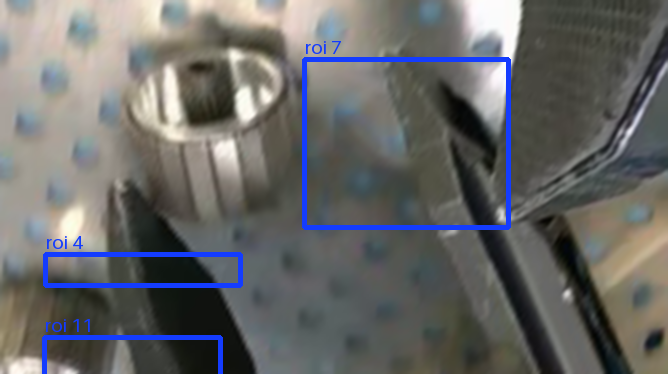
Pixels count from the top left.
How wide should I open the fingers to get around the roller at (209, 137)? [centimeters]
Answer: 3.7 cm
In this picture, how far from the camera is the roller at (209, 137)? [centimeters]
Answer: 22.3 cm
